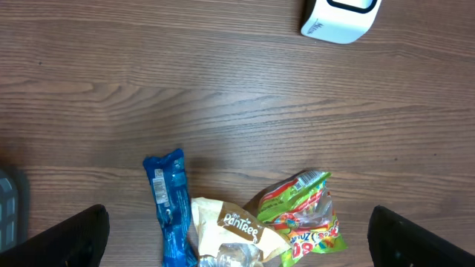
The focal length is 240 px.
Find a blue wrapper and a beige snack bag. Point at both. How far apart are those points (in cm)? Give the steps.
Blue wrapper: at (164, 167), depth ≈ 34.7 cm
Beige snack bag: at (240, 243), depth ≈ 35.1 cm
Offset in the image plane ≈ 15.6 cm
Depth offset = 35.1 - 34.7 = 0.4 cm
Distance = √(offset in the image plane² + depth offset²) = √(15.6² + 0.4²) = 15.6 cm
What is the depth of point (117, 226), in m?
0.367
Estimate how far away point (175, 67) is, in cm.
36.2
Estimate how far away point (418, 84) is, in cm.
41.5
